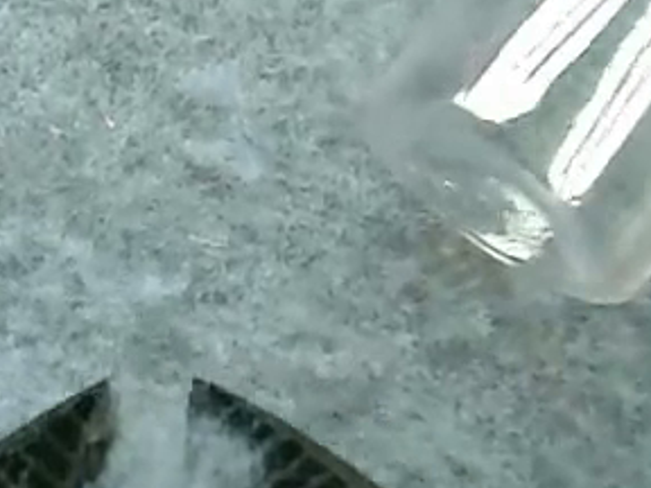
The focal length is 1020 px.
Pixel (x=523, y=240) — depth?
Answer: 15.7 cm.
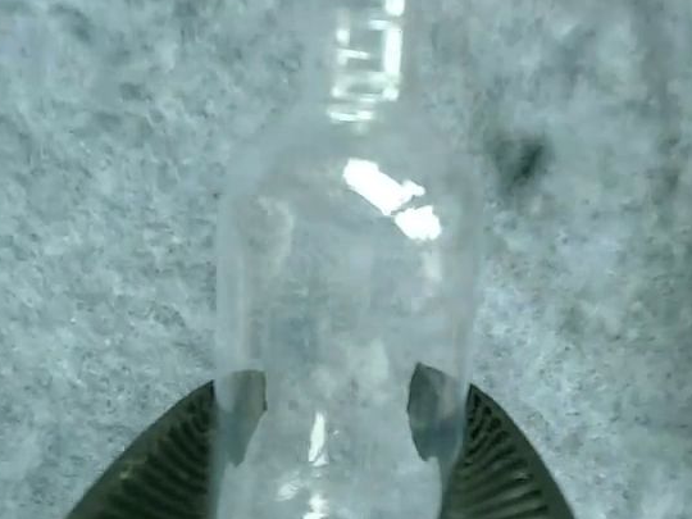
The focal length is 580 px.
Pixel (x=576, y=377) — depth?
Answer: 14.9 cm.
